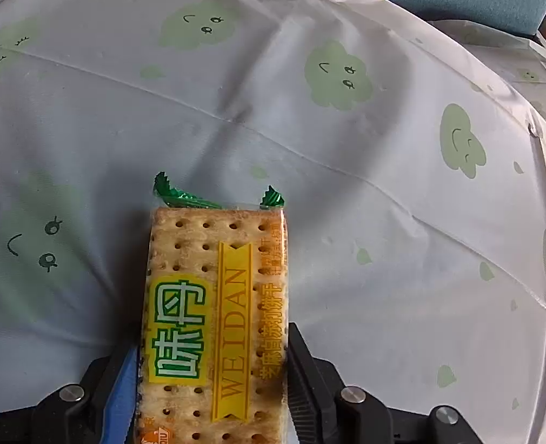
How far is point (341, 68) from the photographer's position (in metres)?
0.197

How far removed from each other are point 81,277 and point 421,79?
25.2 cm

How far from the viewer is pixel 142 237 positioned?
0.123 metres

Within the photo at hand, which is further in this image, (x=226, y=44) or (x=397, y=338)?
(x=226, y=44)

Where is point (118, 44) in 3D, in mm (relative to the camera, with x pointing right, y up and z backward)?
(-86, 108, -162)

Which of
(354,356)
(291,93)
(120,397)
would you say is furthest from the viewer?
(291,93)

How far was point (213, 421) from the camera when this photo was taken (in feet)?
0.282

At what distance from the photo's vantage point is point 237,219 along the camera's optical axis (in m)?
0.116

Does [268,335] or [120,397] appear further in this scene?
[268,335]

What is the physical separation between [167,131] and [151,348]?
0.324ft

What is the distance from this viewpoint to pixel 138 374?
3.46 inches

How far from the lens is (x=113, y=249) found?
0.118 m

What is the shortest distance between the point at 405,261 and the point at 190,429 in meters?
0.119

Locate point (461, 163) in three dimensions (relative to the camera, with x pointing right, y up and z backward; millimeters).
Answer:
(127, 39, -193)

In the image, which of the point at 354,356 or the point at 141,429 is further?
the point at 354,356

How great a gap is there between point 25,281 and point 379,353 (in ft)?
0.491

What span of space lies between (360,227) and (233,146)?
0.070 meters

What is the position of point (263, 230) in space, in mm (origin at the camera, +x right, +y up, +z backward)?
(-3, -3, -116)

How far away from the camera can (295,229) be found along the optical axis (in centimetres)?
14.2

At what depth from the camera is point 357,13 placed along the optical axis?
0.767 ft

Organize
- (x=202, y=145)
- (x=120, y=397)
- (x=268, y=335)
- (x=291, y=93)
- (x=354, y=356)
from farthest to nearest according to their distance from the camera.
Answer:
1. (x=291, y=93)
2. (x=202, y=145)
3. (x=354, y=356)
4. (x=268, y=335)
5. (x=120, y=397)

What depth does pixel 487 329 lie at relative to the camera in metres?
0.150

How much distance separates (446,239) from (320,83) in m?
0.113
